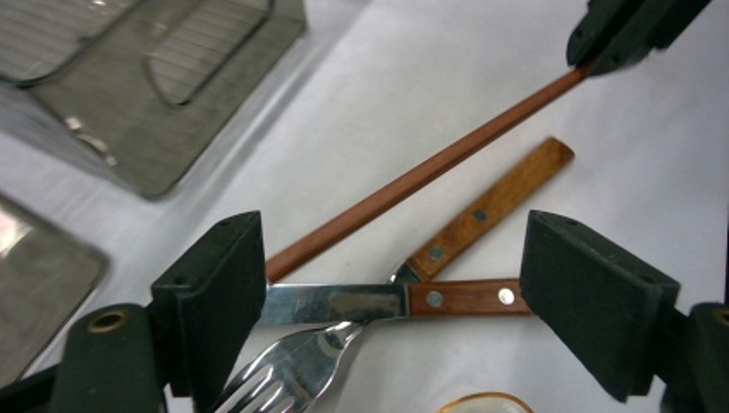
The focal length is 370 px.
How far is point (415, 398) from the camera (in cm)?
13.7
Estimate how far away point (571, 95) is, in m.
0.206
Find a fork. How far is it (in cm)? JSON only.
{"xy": [287, 376], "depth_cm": 12.8}
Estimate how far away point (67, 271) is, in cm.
14.6
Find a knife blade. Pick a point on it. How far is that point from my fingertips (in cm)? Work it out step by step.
Where the fingertips would meet: at (396, 231), depth ≈ 11.4 cm
Knife blade: at (305, 303), depth ≈ 14.2 cm
Ahead = object depth − fingertip depth = 14.2 − 11.4 = 2.8 cm
Right of the fingertips ≈ -3.2 cm
Down from the fingertips ≈ 2.9 cm
Total distance = √(ahead² + right² + down²) = √(2.8² + (-3.2)² + 2.9²) = 5.1 cm
